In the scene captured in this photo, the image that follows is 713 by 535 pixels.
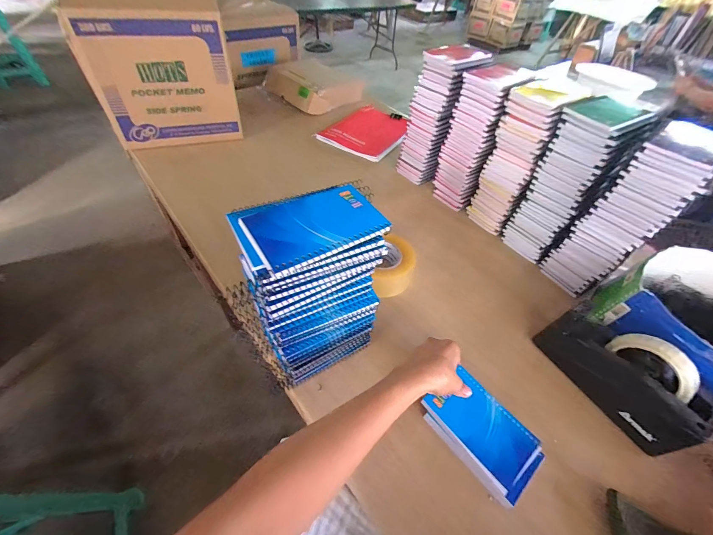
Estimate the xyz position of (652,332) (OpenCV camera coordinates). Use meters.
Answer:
(0.424, 0.093, 0.448)

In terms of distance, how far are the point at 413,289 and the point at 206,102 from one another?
2.585 ft

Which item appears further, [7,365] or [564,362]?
[7,365]

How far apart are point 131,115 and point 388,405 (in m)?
0.986

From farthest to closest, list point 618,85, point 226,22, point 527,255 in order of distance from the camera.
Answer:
point 618,85 > point 226,22 > point 527,255

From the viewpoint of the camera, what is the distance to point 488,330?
0.562 metres

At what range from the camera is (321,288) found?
33.4cm

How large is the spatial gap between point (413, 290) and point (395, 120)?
764mm

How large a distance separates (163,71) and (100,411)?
1442 millimetres

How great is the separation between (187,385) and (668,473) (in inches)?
63.92

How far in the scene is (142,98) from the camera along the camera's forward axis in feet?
2.677

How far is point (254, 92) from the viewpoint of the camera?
119.3 centimetres

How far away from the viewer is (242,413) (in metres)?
1.313

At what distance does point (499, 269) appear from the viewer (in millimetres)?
661

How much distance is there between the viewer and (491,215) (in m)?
0.724

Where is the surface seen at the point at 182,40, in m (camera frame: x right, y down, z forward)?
(-0.423, -0.553, 0.762)

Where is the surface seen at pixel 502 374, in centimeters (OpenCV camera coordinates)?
(23.7, 17.4, 50.9)

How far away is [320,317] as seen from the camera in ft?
1.209

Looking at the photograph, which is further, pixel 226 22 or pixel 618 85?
pixel 618 85

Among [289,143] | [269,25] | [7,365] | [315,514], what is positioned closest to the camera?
[315,514]

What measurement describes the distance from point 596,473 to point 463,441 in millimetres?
189

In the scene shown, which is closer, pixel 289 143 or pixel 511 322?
pixel 511 322

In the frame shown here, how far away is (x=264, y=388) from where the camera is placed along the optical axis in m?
1.355
